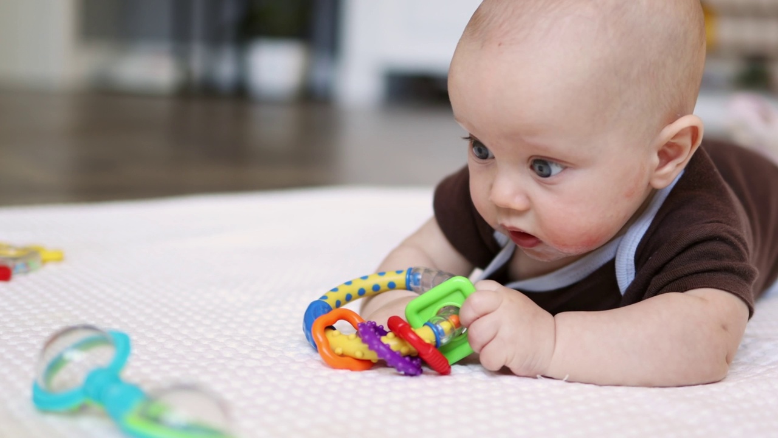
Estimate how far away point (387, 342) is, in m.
0.60
